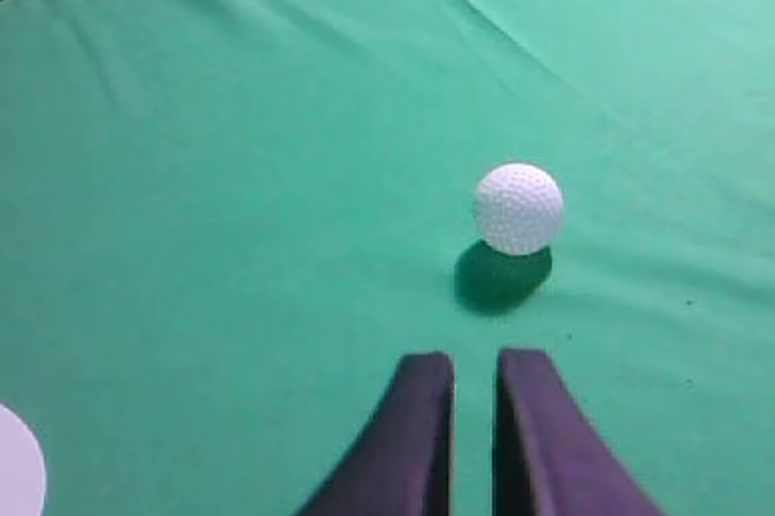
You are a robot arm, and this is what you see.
Query: Is the small white dimpled ball wider than 80 millimeters in width?
[A] No [B] Yes
Result: A
Query: Does the small white dimpled ball need to be pushed right or left to be horizontally centred in the photo?
[A] left [B] right
Result: A
